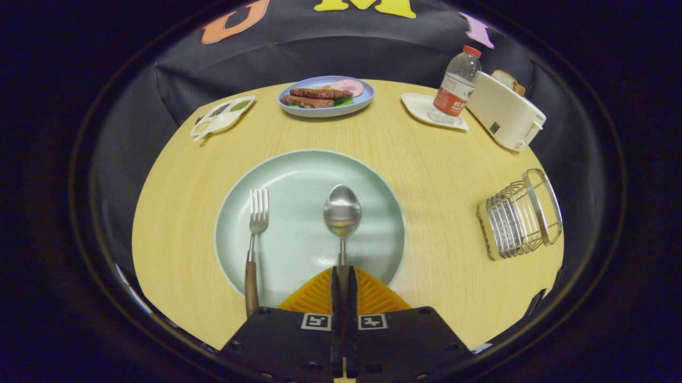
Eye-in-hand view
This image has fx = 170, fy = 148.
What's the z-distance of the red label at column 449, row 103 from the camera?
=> About 23.1 cm.
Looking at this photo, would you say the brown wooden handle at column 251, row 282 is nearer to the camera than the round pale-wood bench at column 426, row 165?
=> Yep.
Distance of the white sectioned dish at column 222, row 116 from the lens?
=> Approximately 29.0 cm.
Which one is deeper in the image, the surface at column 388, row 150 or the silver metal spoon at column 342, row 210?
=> The surface at column 388, row 150 is more distant.
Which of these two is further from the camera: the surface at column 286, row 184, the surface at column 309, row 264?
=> The surface at column 286, row 184 sits farther back.
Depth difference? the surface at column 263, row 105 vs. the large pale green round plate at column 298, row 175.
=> About 12.7 cm.
